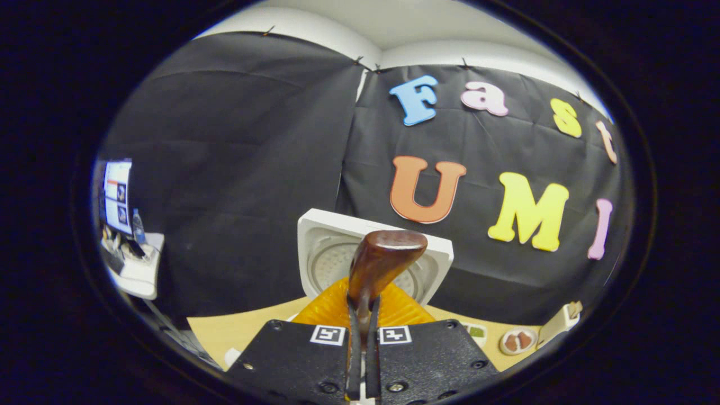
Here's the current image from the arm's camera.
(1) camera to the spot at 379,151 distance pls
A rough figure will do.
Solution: About 81 centimeters.
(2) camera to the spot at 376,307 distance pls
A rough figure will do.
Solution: About 9 centimeters.
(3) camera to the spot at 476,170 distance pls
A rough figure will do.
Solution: About 63 centimeters.
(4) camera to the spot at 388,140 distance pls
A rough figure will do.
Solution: About 80 centimeters.
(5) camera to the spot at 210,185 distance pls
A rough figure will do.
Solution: About 75 centimeters.
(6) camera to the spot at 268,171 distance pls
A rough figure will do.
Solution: About 84 centimeters.
